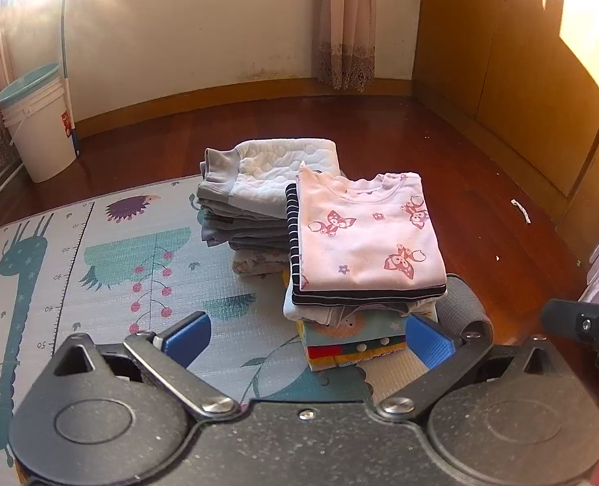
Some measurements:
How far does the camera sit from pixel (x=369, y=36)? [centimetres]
110.7 cm
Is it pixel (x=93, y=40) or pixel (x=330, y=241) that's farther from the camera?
pixel (x=93, y=40)
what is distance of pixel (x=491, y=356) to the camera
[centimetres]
7.6 cm
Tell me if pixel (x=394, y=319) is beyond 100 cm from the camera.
no
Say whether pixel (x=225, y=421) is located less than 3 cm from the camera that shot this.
no
